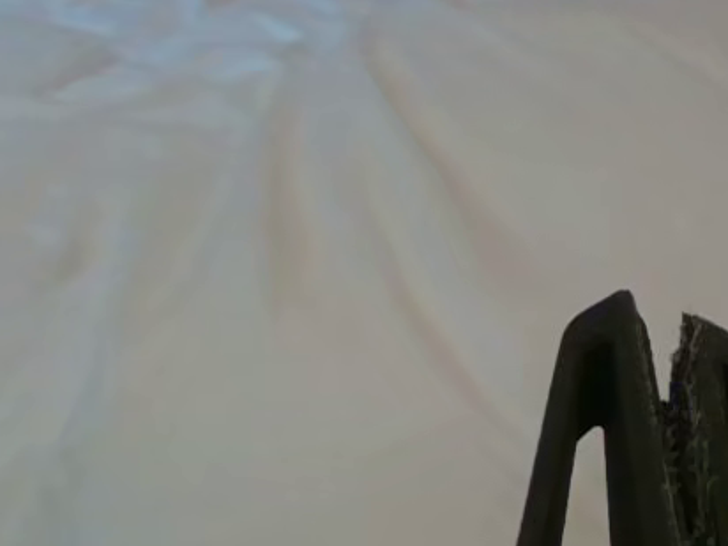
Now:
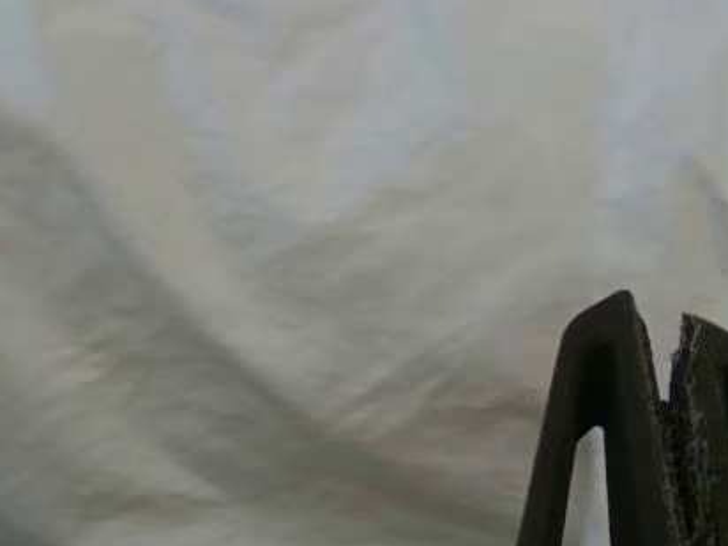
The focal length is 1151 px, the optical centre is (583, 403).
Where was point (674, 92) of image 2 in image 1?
out of view
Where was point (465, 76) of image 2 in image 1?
out of view
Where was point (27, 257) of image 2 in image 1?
out of view
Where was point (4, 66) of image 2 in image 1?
out of view
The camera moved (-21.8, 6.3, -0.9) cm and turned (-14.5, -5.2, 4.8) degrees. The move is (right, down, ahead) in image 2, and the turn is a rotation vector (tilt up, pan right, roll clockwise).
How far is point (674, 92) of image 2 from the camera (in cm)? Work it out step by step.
Match in image 1: out of view, so can't triangulate
Depth ≈ 42.2 cm
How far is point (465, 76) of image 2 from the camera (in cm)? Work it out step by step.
Match in image 1: out of view, so can't triangulate
Depth ≈ 43.6 cm
